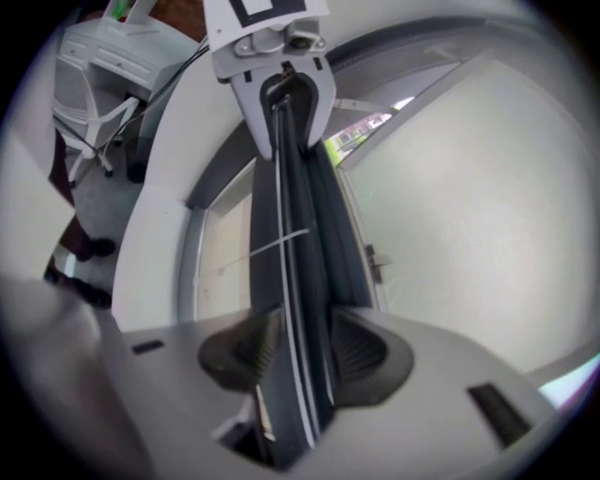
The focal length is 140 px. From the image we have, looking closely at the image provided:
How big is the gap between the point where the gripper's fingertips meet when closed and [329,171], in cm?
13.7

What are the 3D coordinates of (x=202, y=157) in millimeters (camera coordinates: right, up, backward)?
(-409, 320, -464)

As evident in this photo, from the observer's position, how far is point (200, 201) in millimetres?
662

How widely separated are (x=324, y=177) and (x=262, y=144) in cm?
7.7

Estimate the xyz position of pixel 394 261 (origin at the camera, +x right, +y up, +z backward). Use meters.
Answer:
(0.251, -0.068, -0.343)

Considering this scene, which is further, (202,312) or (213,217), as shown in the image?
(213,217)

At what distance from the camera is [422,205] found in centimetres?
29.9

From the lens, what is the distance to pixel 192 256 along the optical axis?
1.940 feet

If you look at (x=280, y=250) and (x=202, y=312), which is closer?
(x=280, y=250)

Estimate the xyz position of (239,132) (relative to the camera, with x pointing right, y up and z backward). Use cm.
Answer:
(-21.3, 35.3, -39.6)

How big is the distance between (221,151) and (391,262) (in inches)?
26.99

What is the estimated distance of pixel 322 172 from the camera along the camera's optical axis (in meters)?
0.151

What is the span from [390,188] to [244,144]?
0.513m

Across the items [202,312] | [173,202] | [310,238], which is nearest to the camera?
[310,238]

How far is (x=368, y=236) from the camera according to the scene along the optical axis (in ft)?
1.358

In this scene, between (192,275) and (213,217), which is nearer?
(192,275)

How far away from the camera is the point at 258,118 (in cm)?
11.4

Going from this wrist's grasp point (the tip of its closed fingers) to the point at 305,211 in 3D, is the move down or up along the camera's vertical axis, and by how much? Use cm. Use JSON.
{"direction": "up", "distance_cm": 7.9}

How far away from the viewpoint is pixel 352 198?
47.6cm

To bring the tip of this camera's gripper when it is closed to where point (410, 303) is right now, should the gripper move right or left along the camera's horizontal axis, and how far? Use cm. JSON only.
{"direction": "right", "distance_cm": 28.2}

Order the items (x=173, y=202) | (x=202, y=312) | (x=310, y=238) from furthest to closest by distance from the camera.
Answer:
(x=173, y=202) → (x=202, y=312) → (x=310, y=238)

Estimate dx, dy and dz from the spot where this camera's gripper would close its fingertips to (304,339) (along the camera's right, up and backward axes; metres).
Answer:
(0.009, -0.047, -0.012)

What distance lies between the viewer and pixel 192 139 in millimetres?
381

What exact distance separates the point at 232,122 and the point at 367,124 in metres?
0.466

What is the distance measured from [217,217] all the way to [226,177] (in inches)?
9.04

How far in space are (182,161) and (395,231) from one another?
0.826 meters

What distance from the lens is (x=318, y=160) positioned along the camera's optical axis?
15.7cm
